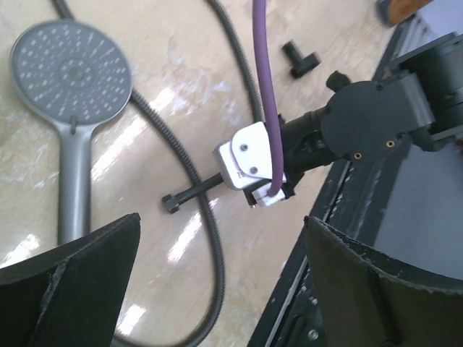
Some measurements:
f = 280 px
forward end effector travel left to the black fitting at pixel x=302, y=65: 385 millimeters.
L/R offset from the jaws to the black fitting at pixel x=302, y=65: Right by 126 millimeters.
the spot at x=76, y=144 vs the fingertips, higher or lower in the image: Higher.
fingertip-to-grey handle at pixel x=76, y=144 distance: 235 millimeters.
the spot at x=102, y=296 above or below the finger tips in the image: Below.
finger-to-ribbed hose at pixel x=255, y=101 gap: 333 millimeters.
